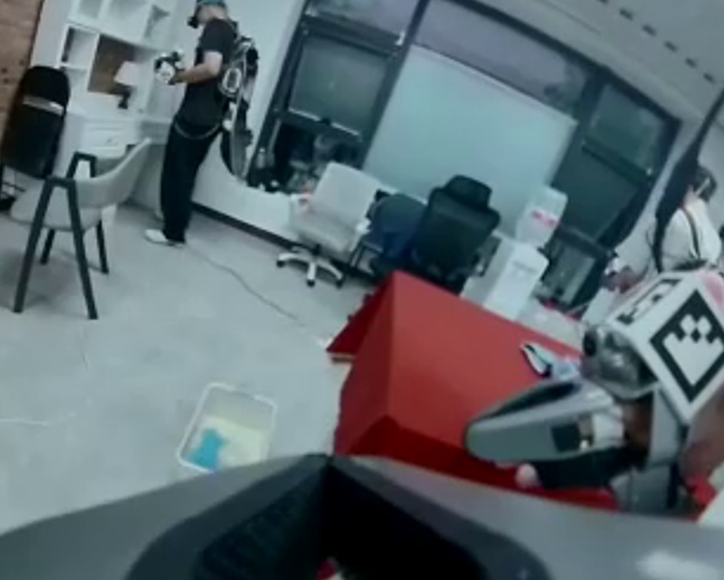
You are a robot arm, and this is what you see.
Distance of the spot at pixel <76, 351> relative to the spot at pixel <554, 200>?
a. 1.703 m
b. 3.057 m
b
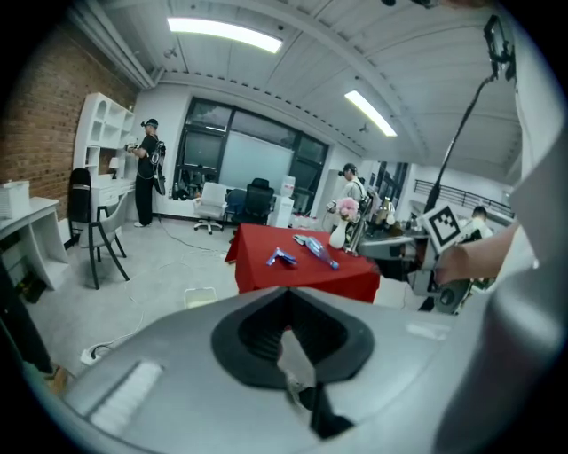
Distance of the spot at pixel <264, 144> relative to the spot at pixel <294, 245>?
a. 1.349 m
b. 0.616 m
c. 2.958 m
c
